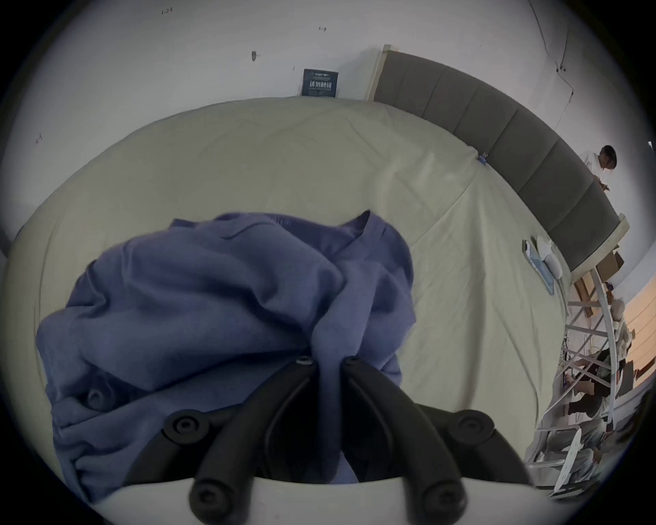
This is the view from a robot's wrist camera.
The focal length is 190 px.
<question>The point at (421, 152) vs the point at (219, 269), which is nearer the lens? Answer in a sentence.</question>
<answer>The nearer one is the point at (219, 269).</answer>
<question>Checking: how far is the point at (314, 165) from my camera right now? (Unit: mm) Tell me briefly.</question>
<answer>About 247 mm from the camera.</answer>
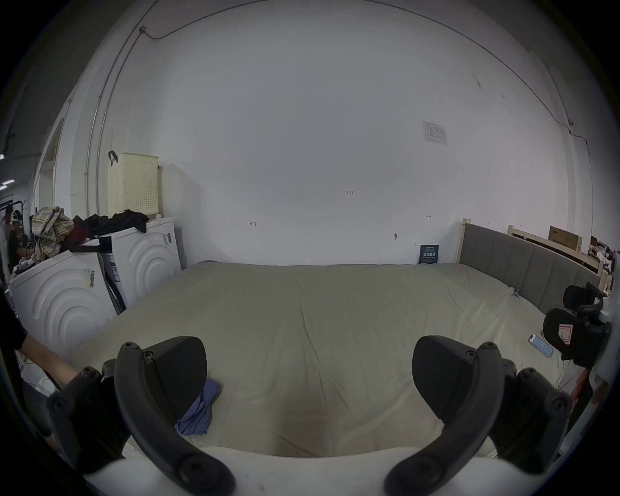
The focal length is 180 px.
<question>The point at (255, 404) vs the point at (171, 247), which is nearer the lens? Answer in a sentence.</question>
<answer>The nearer one is the point at (255, 404).</answer>
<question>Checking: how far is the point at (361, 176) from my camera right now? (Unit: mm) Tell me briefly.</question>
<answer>About 1093 mm from the camera.</answer>
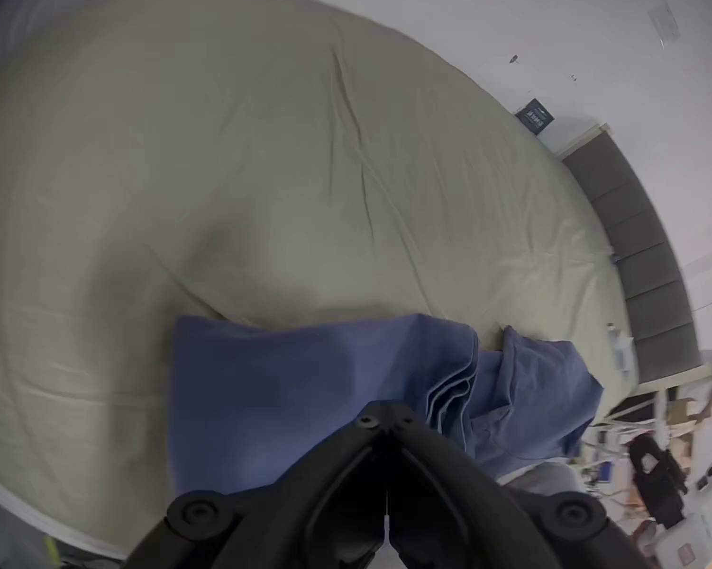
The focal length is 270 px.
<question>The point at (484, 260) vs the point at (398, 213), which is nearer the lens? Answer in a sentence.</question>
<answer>The nearer one is the point at (398, 213).</answer>
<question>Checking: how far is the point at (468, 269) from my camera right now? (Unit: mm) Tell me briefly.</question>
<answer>About 289 mm from the camera.</answer>
